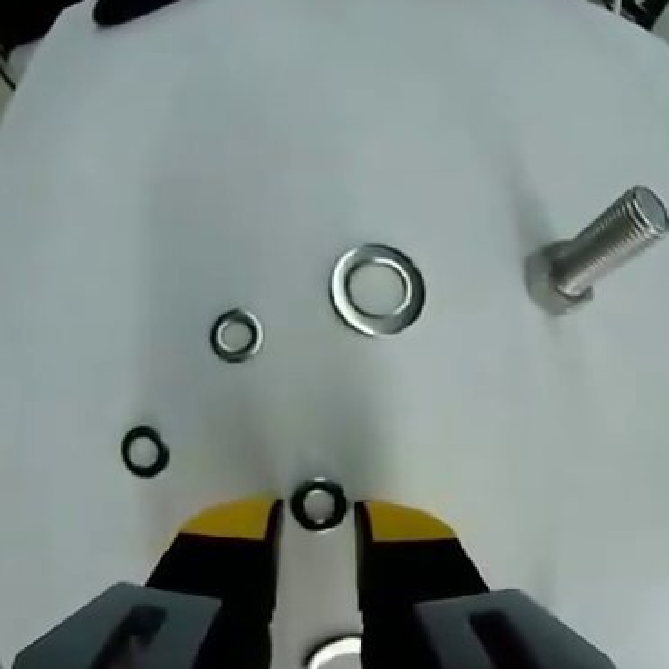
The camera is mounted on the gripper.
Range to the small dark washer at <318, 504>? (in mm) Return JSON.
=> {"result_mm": 122}
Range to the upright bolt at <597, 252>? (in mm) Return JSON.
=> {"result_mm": 101}
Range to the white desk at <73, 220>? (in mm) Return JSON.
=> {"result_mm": 152}
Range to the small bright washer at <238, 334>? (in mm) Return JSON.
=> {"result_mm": 137}
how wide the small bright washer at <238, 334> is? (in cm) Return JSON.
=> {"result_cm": 1.9}
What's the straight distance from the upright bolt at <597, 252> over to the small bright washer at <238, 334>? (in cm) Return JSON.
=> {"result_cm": 13.2}
